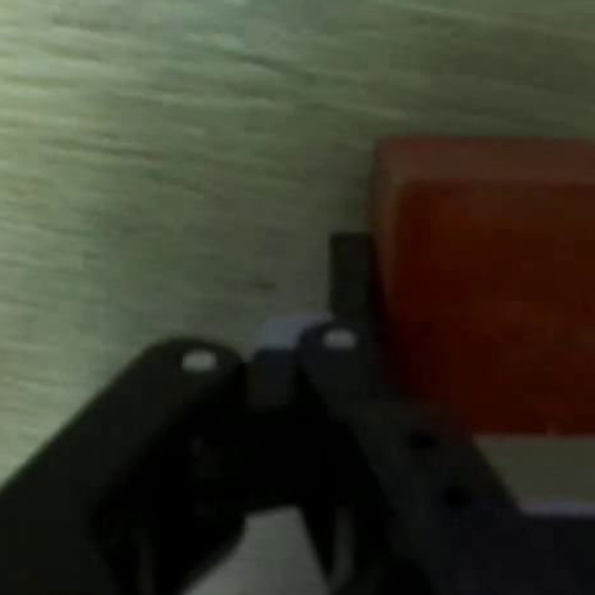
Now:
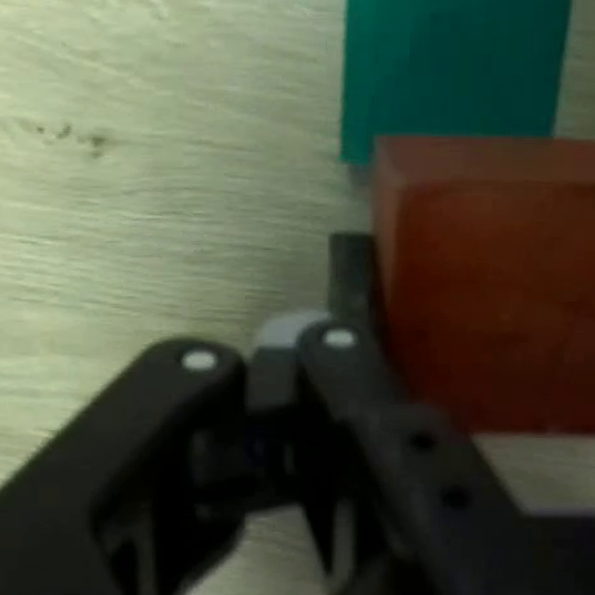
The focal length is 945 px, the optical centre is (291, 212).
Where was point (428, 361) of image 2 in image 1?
moved
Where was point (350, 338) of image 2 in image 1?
on the gripper
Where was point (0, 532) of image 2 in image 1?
on the gripper
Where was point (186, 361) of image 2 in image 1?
on the gripper
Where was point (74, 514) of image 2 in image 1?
on the gripper
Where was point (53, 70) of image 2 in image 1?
out of view
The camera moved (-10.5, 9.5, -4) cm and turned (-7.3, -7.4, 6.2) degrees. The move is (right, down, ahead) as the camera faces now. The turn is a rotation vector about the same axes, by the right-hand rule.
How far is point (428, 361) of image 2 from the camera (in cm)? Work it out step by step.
In image 1: it moved, so can't triangulate
Depth ≈ 14.0 cm
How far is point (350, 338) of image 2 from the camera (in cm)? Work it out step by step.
In image 1: it moves with the camera, so can't triangulate
Depth ≈ 12.7 cm
